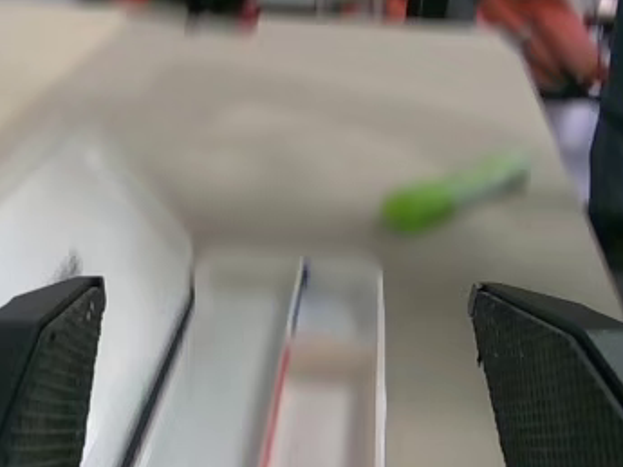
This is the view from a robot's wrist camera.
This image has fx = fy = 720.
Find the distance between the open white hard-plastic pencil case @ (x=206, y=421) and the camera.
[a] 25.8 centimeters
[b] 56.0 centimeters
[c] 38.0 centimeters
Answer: a
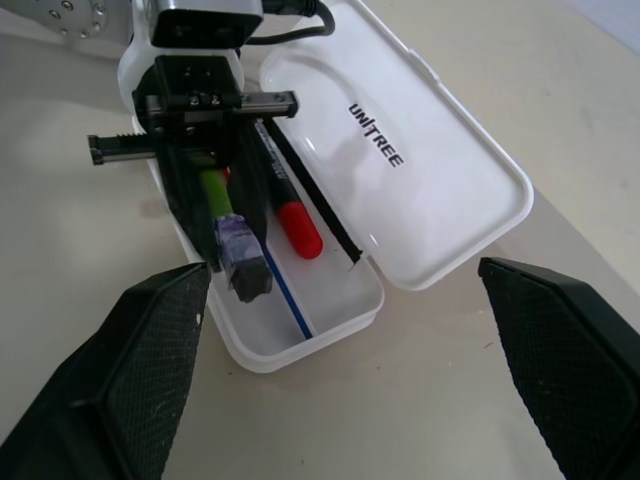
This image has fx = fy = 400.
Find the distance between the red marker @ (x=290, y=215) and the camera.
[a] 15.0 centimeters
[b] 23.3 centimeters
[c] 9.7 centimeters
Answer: b
